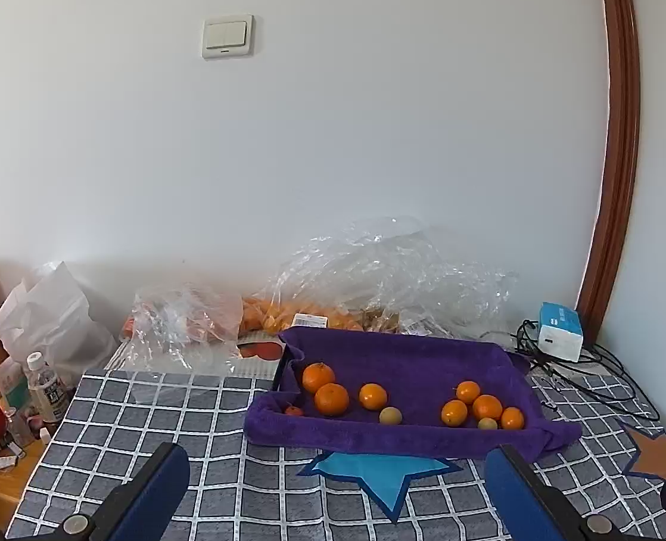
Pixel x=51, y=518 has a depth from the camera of 214 millimetres.
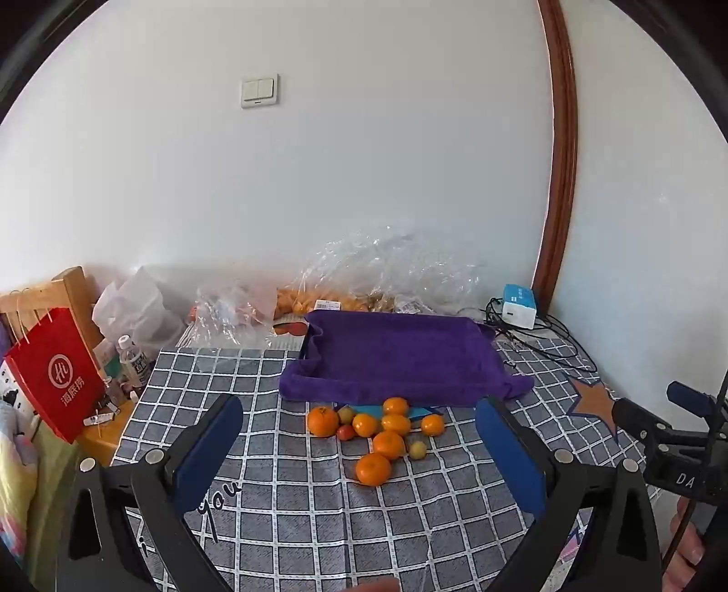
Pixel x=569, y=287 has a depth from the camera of 632 millimetres.
